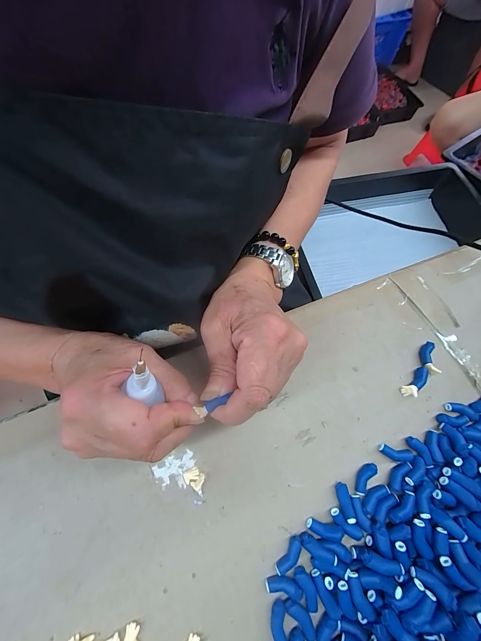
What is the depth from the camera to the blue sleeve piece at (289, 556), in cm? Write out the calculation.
Opposite edges: (299, 536), (277, 574)
True span across the line of sight ≈ 3.0 cm
Span in pixels = √((299 - 277)² + (574 - 536)²) = 44 px
Focal length ≈ 270 px
Depth = focal length × true span / span in pixels = 270 × 3.0 / 44 = 18.4 cm
